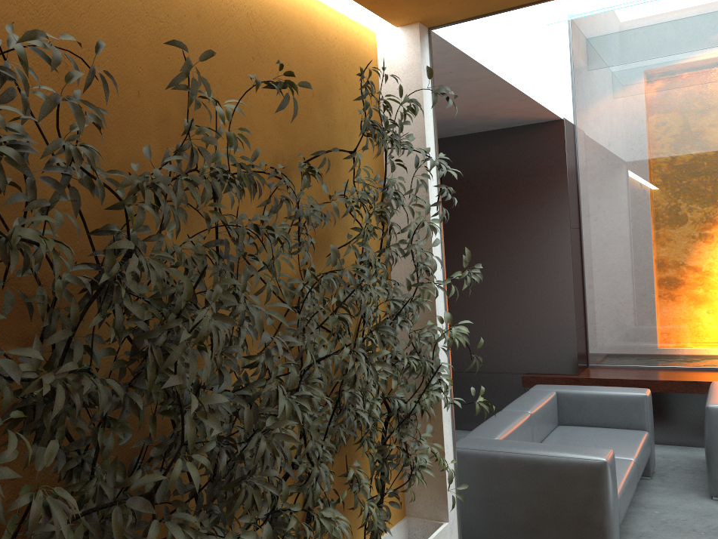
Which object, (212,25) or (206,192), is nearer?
(206,192)

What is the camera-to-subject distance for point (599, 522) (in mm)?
3531

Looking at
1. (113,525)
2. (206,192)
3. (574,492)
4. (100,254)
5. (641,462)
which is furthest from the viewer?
(641,462)

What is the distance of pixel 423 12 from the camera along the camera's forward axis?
332cm

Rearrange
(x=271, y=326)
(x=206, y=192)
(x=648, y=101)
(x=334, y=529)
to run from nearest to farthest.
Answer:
1. (x=206, y=192)
2. (x=334, y=529)
3. (x=271, y=326)
4. (x=648, y=101)

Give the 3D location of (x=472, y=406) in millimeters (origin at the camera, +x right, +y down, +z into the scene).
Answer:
(1153, 1394, 6783)

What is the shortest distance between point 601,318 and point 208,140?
5556 mm

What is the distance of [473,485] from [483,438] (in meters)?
0.34

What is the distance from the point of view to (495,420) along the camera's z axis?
448 centimetres

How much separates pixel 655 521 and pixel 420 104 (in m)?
3.10

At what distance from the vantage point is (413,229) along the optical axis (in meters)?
3.51

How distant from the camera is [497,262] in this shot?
259 inches

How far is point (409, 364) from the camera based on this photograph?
127 inches

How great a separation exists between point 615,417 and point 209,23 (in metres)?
4.21

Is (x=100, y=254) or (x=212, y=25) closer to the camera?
(x=100, y=254)

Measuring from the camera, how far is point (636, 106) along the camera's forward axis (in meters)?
6.34

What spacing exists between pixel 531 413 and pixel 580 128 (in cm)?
321

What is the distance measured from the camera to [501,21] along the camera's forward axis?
15.4 feet

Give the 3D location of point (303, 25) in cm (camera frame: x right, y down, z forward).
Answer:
(-25, -108, 297)

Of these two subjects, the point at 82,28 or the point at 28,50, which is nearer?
the point at 28,50

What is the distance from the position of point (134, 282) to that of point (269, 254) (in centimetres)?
63

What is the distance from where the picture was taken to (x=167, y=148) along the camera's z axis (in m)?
2.08

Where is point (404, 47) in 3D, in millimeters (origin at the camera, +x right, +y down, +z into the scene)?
(236, -1154, 3498)
